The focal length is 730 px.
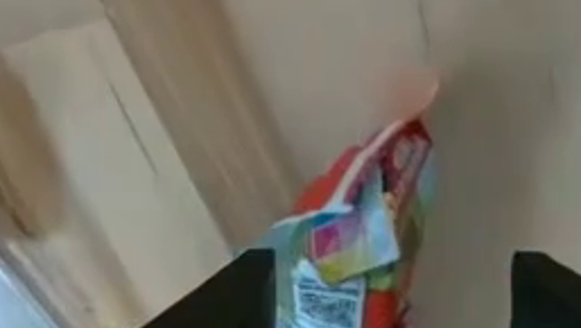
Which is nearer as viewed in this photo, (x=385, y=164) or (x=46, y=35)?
(x=385, y=164)

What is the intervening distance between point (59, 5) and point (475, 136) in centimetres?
8.1

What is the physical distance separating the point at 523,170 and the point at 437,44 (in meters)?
0.03

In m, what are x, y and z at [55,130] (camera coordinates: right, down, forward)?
(-0.048, -0.007, 0.153)

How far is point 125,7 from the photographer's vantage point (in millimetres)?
134

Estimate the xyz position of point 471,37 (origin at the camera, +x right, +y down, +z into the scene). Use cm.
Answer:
(3.1, -2.2, 12.4)

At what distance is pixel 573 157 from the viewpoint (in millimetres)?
134

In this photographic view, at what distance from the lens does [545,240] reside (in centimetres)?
14.6

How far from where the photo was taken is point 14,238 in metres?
0.17

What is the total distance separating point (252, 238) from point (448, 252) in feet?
0.14

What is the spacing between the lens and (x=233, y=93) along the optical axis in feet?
0.46

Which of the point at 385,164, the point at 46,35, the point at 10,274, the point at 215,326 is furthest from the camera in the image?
the point at 10,274

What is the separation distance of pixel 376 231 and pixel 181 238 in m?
0.06

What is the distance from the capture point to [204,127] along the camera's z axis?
0.15 m

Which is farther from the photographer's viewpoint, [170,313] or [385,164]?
[385,164]

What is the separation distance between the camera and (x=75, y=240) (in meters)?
0.17

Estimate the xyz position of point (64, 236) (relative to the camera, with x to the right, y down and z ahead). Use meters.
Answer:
(-0.051, 0.017, 0.170)

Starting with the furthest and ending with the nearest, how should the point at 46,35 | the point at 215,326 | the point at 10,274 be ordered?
the point at 10,274, the point at 46,35, the point at 215,326

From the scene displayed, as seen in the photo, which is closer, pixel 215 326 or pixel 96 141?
pixel 215 326

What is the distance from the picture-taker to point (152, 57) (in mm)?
139

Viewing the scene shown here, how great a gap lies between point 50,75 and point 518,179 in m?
0.09

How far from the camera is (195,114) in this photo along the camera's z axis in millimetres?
145

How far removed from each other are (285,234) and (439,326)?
0.06 m
